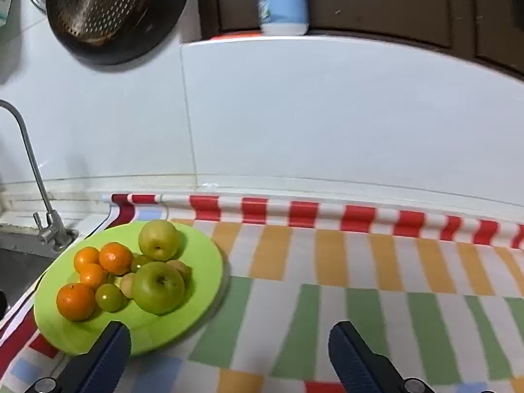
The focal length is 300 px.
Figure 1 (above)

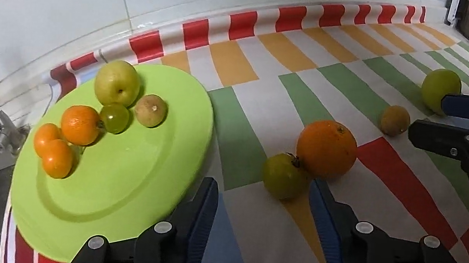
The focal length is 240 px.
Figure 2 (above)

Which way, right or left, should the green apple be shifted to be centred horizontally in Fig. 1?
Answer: Right.
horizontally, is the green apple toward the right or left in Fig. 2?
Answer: Right.
